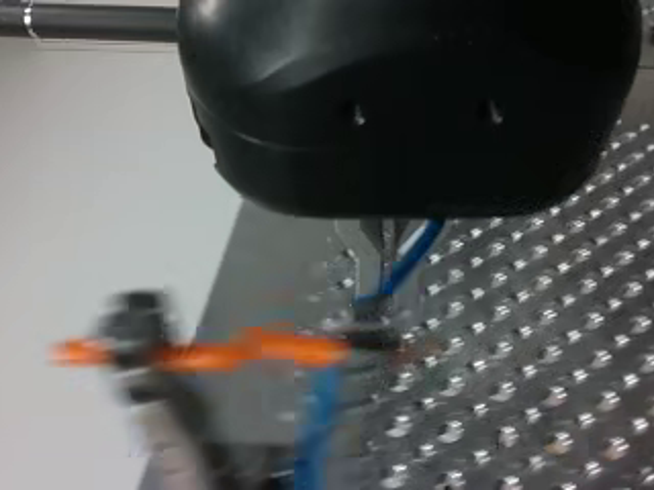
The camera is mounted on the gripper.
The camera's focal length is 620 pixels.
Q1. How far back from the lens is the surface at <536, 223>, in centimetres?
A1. 31.3 cm

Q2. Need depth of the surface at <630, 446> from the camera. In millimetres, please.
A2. 228 mm

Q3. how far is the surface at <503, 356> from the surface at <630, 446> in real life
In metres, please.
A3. 0.057 m

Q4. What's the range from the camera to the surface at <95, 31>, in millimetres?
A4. 558 mm

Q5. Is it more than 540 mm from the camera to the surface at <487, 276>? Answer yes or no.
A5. No

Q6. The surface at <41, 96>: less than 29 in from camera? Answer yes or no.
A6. Yes

